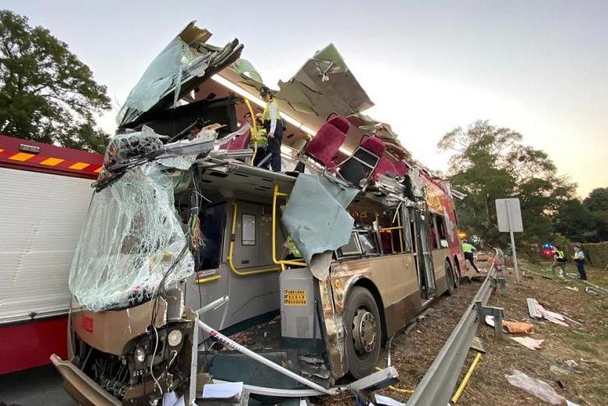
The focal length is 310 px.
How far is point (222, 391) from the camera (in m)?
2.391
